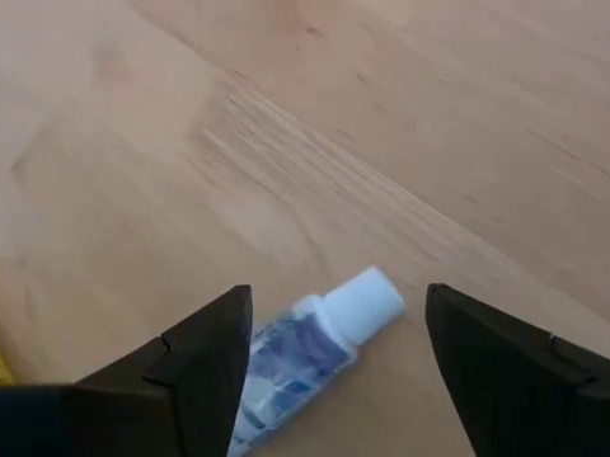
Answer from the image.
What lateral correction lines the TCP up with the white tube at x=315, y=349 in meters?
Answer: 0.006 metres left
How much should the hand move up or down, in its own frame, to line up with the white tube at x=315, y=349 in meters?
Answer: 0.013 metres down
